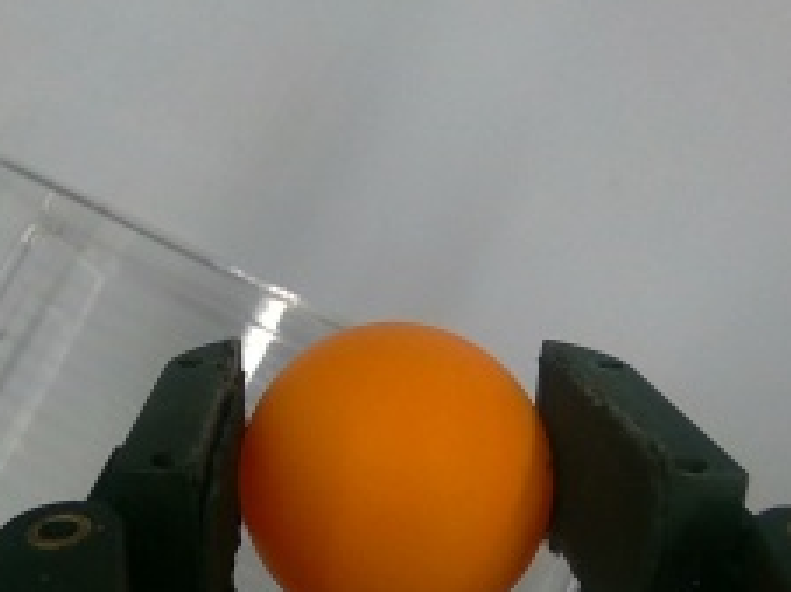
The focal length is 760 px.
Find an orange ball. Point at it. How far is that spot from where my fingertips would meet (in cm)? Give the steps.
Where the fingertips would meet: pixel (390, 404), depth ≈ 11.4 cm
Orange ball: pixel (393, 485), depth ≈ 7.6 cm
Ahead = object depth − fingertip depth = 7.6 − 11.4 = -3.8 cm
Right of the fingertips ≈ -0.3 cm
Down from the fingertips ≈ 0.6 cm
Total distance = √(ahead² + right² + down²) = √((-3.8)² + (-0.3)² + 0.6²) = 3.9 cm
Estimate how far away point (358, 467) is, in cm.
7.7
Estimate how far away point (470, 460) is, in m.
0.077
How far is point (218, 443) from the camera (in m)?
0.079
